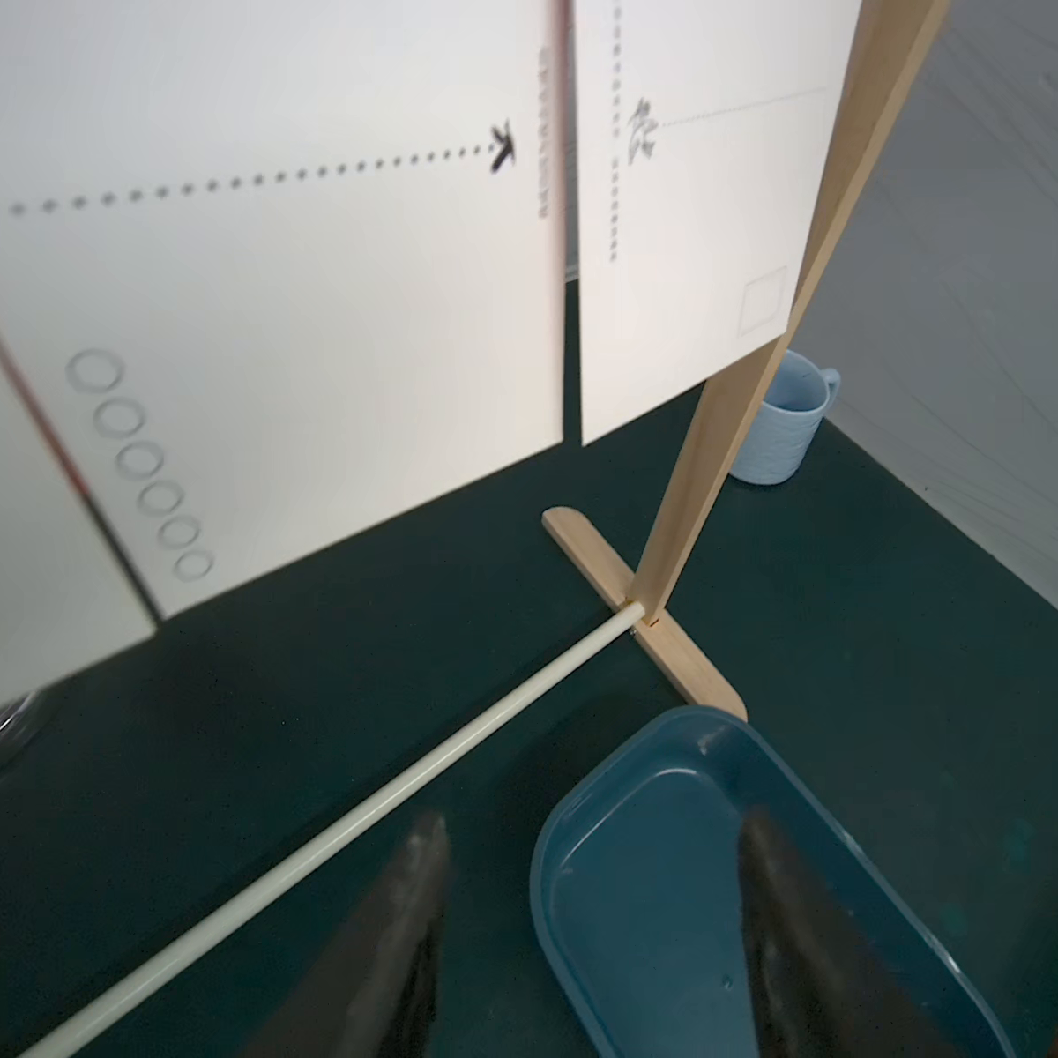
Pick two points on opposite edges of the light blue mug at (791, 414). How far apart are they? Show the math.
True size ≈ 12.0 cm
Endpoints: (759, 484), (815, 365)
Size in pixels = √((815 − 759)² + (484 − 365)²) = 132 px
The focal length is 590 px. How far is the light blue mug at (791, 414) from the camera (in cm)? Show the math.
Depth = focal length × true size / size in pixels = 590 × 12.0 / 132 = 53.6 cm
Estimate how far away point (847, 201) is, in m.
0.214
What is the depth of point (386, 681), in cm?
40.7
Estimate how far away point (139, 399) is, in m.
0.100
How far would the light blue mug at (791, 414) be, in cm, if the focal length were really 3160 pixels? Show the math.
Depth = focal length × true size / size in pixels = 3160 × 12.0 / 132 = 287.3 cm
